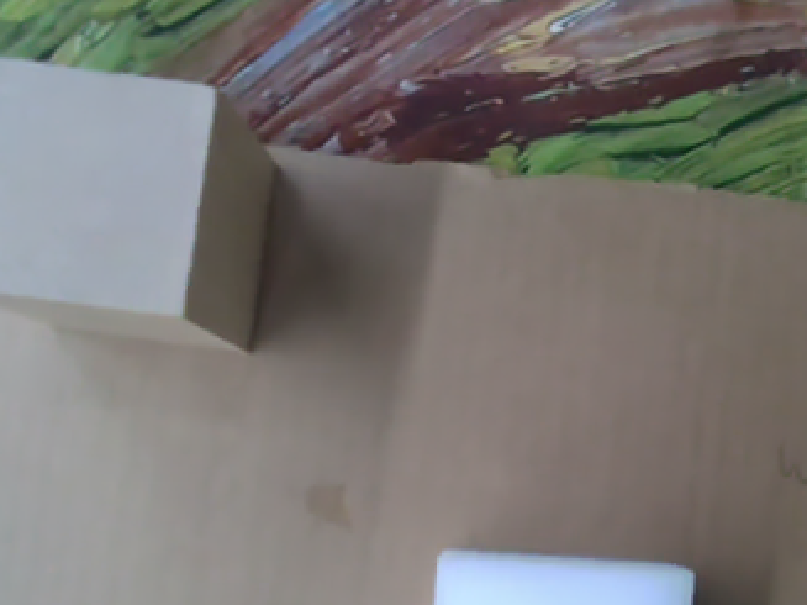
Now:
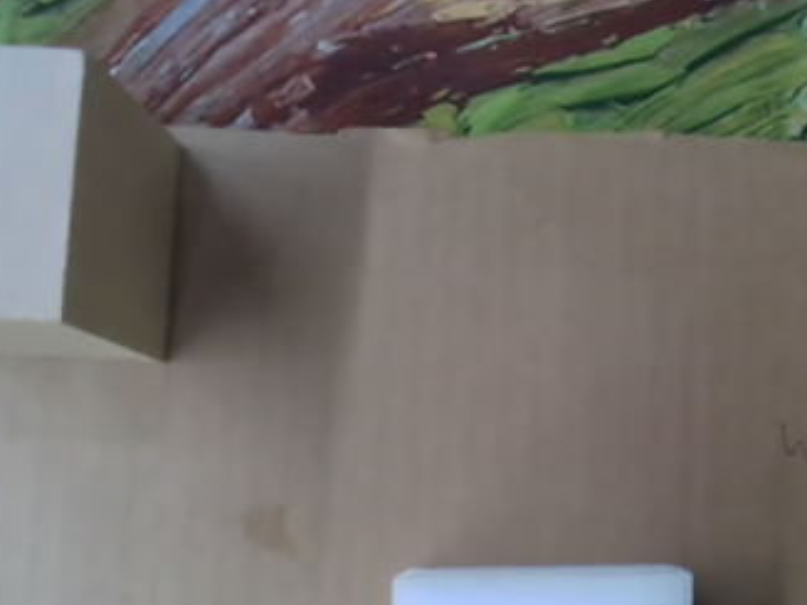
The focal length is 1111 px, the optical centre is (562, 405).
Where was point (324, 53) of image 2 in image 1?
[406, 91]
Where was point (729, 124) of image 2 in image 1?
[754, 183]
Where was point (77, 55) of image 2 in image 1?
[209, 91]
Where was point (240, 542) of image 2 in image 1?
[301, 513]
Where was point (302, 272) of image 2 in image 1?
[372, 283]
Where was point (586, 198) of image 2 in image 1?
[625, 238]
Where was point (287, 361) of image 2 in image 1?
[354, 360]
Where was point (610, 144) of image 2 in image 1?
[650, 192]
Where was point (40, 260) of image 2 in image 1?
[167, 264]
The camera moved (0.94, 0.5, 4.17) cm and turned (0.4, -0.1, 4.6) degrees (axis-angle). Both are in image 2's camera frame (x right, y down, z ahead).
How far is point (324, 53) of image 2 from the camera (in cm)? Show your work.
Same point in image 1: (406, 91)
Lens distortion: small
With the camera's turn undone = (406, 91) rotated by (-0.4, 0.1, -4.6) degrees = (384, 113)
Parallax in x = 384 - 324 = 60 px
Pixels from centre = 384 - 562 = -178 px
Depth = (focal length · move right - pixels from centre · move ahead) / parallax = (1111 · 0.94 - (-178) · 4.17) / 60 = (1044.34 - (-742.26)) / 60 = 1786.6 / 60 = 29.8 cm
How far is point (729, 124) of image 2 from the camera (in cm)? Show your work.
Same point in image 1: (754, 183)
Lens distortion: small
With the camera's turn undone = (754, 183) rotated by (-0.4, 0.1, -4.6) degrees = (738, 176)
Parallax in y = 176 - 124 = 52 px
Pixels from centre = 176 - 405 = -229 px
Depth = (focal length · move down - pixels from centre · move ahead) / parallax = (1111 · 0.5 - (-229) · 4.17) / 52 = (555.5 - (-954.93)) / 52 = 1510.43 / 52 = 29.0 cm
